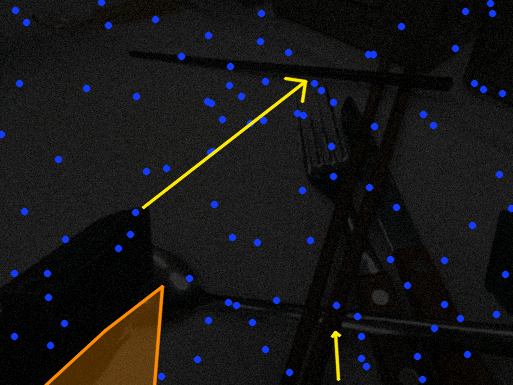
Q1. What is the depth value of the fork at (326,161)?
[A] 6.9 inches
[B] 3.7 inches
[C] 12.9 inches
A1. [A]

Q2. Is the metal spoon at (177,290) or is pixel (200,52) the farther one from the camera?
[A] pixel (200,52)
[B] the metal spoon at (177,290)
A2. [A]

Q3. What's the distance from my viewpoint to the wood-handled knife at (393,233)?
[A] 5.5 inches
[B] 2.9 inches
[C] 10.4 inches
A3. [A]

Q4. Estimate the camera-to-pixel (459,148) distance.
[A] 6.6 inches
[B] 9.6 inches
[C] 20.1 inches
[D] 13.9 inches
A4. [A]

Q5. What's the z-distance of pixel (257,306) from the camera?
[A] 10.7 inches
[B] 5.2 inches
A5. [B]

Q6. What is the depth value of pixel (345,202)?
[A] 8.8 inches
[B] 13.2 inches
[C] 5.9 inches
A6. [C]

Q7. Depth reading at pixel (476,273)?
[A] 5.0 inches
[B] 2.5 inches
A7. [A]

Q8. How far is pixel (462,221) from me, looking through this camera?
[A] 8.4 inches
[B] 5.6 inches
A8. [B]

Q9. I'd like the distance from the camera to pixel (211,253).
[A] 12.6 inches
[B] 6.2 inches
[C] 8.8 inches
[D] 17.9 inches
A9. [B]

